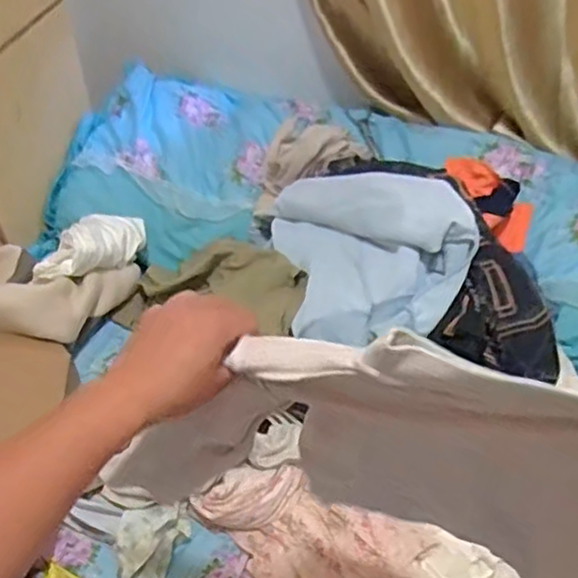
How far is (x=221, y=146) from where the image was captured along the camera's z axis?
1330 millimetres

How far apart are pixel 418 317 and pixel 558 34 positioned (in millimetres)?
613

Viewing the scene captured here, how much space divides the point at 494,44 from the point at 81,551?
43.41 inches

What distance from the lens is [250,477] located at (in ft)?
2.939

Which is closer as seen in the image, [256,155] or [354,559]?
[354,559]

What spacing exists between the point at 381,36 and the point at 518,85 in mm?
262

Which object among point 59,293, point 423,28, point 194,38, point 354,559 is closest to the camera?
point 354,559

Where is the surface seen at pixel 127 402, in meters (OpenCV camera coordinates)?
(-0.096, 0.066, 0.373)

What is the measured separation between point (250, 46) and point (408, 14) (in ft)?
2.107

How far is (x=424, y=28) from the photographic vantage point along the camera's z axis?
128.4cm

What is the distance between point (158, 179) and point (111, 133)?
16.6 centimetres

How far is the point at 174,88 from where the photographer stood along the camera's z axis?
4.739 ft

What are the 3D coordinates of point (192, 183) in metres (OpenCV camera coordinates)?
(-0.189, -0.196, 1.295)

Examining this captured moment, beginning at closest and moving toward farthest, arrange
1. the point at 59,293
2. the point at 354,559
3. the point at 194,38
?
the point at 354,559 → the point at 59,293 → the point at 194,38

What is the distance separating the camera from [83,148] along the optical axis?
1.351m

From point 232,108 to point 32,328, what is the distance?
0.628 metres

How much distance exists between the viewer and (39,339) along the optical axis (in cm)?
108.5

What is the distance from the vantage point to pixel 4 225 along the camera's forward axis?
3.902ft

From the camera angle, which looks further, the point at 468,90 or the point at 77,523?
the point at 468,90

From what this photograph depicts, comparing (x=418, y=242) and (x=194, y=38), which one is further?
(x=194, y=38)

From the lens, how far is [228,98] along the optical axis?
1.450 metres

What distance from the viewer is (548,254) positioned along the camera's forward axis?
1125 mm

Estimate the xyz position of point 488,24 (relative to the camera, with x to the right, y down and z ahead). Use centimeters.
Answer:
(33.5, -44.1, 126.4)
